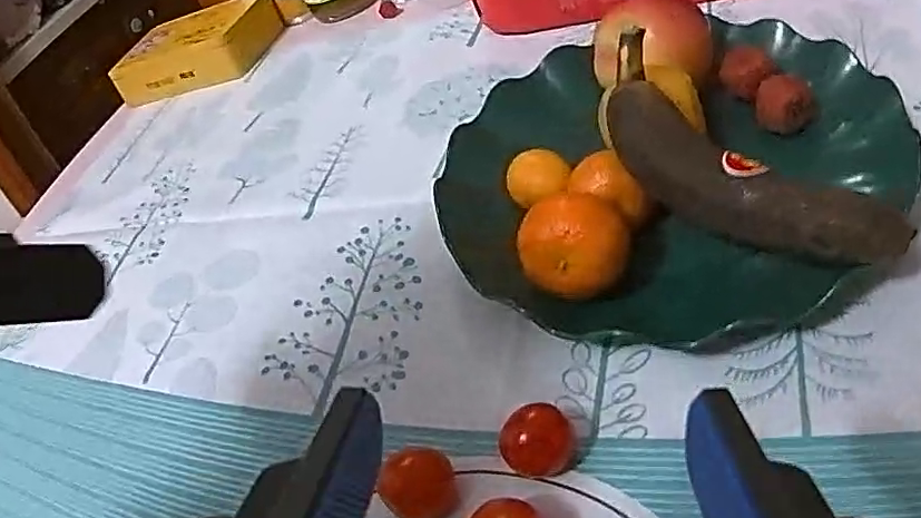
<question>width check, the smaller tomato @ <539, 440> vs 50 millimetres: is it wider
True or false?</question>
<answer>false</answer>
<question>closer one? the smaller tomato @ <539, 440> / the dark green fruit dish @ <694, 290></question>
<answer>the smaller tomato</answer>
